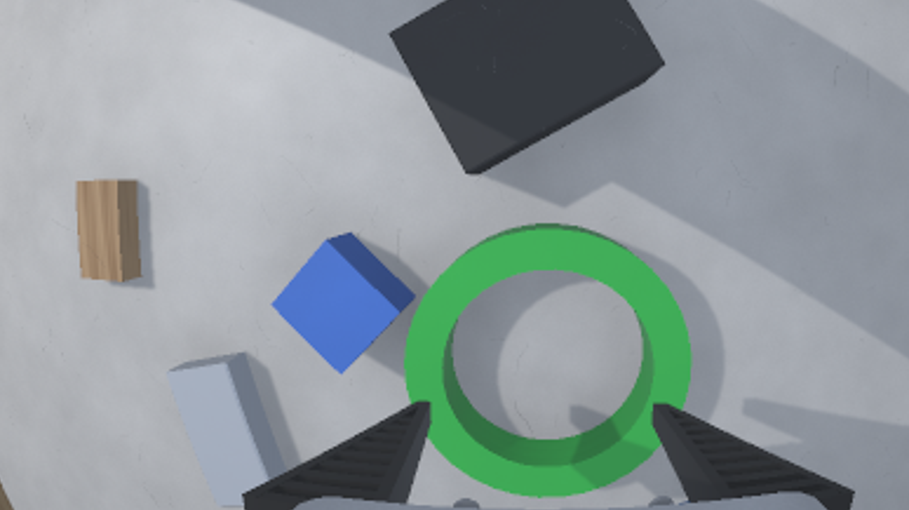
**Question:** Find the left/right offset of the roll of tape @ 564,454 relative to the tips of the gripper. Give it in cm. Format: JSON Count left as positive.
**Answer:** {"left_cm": -1.1}

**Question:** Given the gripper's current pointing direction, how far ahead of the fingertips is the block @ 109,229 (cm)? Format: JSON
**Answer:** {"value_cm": 5.3}

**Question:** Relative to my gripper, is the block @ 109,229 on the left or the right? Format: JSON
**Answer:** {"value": "left"}

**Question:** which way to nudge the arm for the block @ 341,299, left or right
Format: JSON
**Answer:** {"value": "left"}

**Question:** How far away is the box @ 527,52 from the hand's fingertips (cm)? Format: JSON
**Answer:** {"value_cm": 11.0}

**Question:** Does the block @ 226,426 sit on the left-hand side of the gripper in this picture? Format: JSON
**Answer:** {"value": true}

